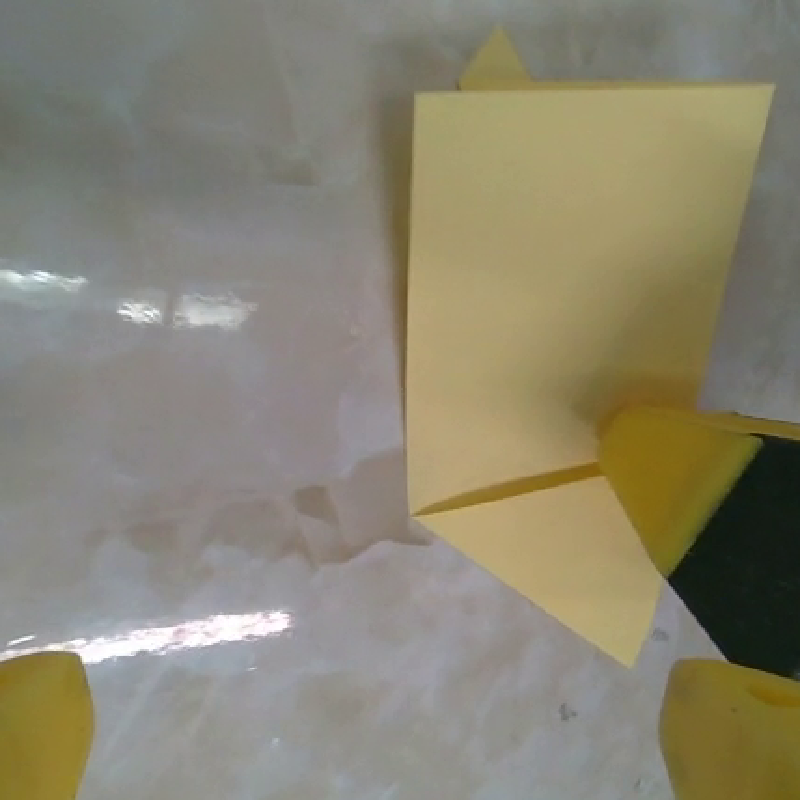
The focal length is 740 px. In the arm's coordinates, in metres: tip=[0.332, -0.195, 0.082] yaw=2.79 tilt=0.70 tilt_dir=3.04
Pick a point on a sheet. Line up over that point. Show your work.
Sheet: pixel (571, 269)
Where the gripper would land: (159, 517)
Error right in the image ≈ 0.093 m
Error up in the image ≈ 0.045 m
Image right, in the arm's axes = (cos(yaw), sin(yaw)) = (cos(2.79), sin(2.79)) = (-0.939, 0.344)
Image up, in the arm's axes = (-sin(yaw), cos(yaw)) = (-0.344, -0.939)
Move = error right × image right + error up × image up = 0.093 × (-0.939, 0.344) + 0.045 × (-0.344, -0.939) = (-0.103, -0.010) m
Goal = tip + move = (0.332, -0.195) + (-0.103, -0.010) = (0.229, -0.205) m
Distance to move = √((-0.103)² + (-0.010)²) = 0.103 m
Already lined up (within 0.02 m)? 0.103 ≥ 0.02, so no
